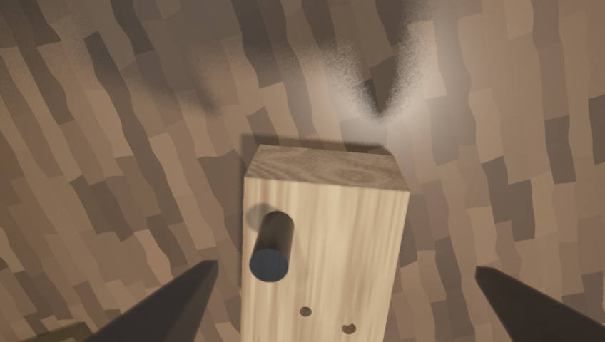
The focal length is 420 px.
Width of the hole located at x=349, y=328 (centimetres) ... 0.7
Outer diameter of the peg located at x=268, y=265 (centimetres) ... 1.4
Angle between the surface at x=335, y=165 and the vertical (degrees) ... 0
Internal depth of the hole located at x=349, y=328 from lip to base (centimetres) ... 0.6
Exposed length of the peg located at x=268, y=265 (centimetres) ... 2.9
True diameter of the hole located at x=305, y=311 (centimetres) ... 0.6
